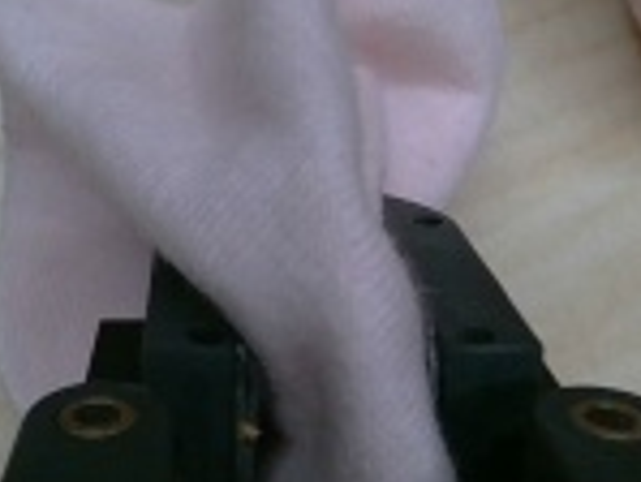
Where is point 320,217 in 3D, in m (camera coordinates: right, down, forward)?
(0.000, -0.002, 0.084)

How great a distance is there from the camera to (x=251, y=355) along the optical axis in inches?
3.30

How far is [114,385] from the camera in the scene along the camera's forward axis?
0.074 metres

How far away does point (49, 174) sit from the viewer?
0.318 ft

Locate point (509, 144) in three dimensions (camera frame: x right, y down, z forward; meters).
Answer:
(0.026, -0.014, 0.135)

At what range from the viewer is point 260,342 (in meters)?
0.084

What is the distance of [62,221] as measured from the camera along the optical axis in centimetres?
9.8

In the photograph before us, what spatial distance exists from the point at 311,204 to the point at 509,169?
0.057 meters

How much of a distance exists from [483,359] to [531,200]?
5.8 cm

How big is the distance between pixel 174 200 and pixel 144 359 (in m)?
0.016

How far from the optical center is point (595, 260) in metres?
0.132

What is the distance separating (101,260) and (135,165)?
16mm

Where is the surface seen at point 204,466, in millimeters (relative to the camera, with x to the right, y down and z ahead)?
(-10, 19, 78)

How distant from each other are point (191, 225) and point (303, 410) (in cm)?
1.9

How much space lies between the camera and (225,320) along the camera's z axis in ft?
0.280

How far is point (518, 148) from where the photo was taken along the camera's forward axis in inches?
5.30

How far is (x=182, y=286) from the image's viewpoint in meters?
0.088
